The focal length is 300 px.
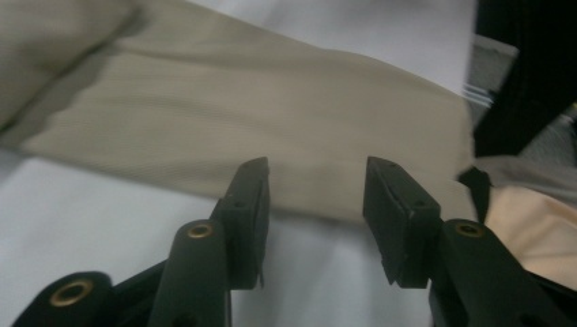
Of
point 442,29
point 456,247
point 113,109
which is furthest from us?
point 442,29

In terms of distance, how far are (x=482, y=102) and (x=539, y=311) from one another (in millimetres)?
1307

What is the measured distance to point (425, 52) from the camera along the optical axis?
187 mm

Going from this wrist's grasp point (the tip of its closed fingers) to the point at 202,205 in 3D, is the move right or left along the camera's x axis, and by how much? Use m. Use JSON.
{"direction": "left", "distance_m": 0.042}

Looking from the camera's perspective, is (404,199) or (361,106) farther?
(361,106)

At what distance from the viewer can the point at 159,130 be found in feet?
0.40

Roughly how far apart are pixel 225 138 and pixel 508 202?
247mm

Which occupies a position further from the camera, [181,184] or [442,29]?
[442,29]

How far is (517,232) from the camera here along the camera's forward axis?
231 mm

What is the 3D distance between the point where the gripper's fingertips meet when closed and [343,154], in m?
0.02

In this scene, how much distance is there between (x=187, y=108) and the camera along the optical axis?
13.2 cm

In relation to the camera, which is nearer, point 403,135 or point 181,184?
point 181,184

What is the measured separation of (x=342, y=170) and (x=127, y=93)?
0.333 feet

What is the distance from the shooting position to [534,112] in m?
0.32

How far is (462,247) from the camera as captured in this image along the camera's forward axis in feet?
0.21

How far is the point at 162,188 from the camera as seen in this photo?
4.18 inches

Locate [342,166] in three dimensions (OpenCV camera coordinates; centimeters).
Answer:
(2.3, 0.2, 12.5)

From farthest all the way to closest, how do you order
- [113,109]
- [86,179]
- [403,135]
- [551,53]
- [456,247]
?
[551,53]
[403,135]
[113,109]
[86,179]
[456,247]

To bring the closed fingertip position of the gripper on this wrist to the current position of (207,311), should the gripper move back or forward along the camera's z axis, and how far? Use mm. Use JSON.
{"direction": "back", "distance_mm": 64}

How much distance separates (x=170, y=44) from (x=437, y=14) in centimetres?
18.4

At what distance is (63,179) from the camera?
102 millimetres

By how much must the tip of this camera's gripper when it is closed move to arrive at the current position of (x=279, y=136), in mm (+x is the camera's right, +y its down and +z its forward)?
(-14, -18, 17)

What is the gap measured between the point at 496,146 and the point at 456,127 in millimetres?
275

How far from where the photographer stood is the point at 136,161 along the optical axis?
10.8cm

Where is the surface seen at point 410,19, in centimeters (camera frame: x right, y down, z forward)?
(8.5, -9.9, 20.3)

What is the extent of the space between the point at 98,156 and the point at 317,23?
148 mm

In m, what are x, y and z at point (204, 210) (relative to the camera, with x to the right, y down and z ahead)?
(-0.030, 0.017, 0.106)
